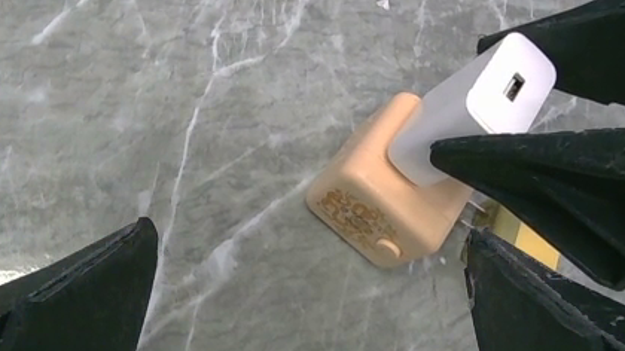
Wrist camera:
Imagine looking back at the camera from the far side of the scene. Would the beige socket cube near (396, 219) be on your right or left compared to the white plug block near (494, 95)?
Right.
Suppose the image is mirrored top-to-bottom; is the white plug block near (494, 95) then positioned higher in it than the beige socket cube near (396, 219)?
No.
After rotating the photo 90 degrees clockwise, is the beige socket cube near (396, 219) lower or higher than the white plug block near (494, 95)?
Higher.
